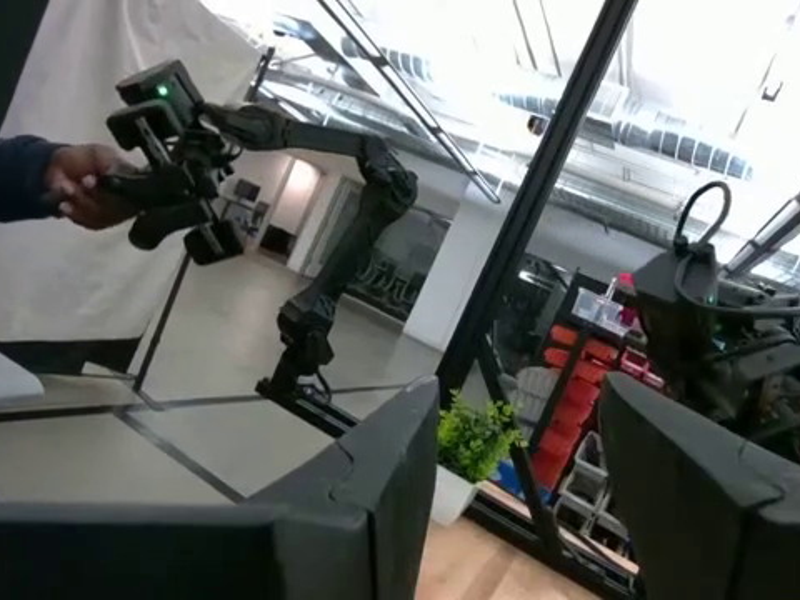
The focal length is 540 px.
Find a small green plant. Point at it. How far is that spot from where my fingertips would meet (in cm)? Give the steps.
Where the fingertips would meet: pixel (514, 395), depth ≈ 10.9 cm
Small green plant: pixel (480, 434), depth ≈ 67.5 cm
Ahead = object depth - fingertip depth = 67.5 - 10.9 = 56.6 cm
Right of the fingertips ≈ 1.3 cm
Down from the fingertips ≈ 14.5 cm
Straight-line distance = √(ahead² + right² + down²) = √(56.6² + 1.3² + 14.5²) = 58.4 cm
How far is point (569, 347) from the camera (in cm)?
273.4
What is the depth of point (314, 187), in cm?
467.2
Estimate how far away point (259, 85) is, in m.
2.450
